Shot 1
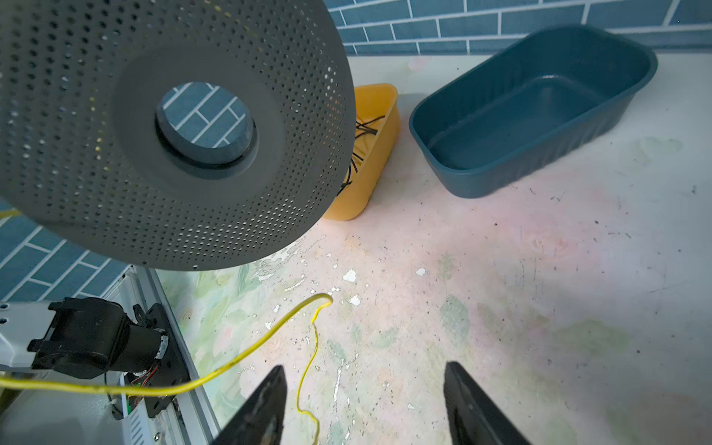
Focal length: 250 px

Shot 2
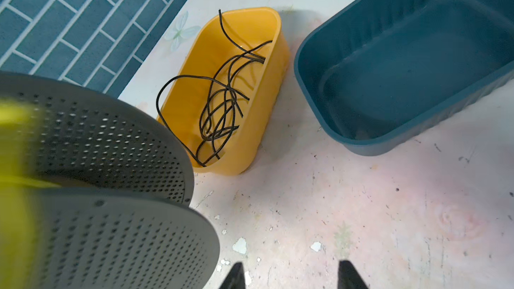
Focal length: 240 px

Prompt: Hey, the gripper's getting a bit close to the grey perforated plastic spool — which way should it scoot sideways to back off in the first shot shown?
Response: right

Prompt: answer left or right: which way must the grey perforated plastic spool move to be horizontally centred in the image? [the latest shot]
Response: right

